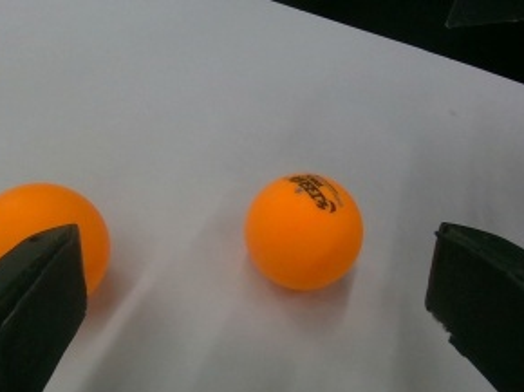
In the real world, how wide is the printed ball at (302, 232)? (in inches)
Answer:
1.5 in.
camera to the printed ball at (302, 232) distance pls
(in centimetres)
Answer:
11.9 cm.
